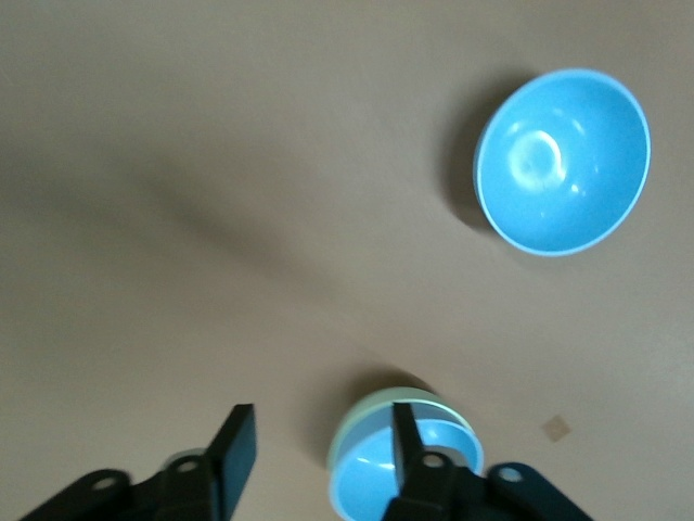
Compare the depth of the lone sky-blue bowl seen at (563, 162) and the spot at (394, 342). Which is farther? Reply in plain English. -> That's the spot at (394, 342).
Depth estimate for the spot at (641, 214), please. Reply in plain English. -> Somewhere near 38.5 cm.
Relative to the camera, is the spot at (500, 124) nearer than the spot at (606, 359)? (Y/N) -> Y
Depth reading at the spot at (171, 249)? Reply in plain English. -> Looks like 35.9 cm.
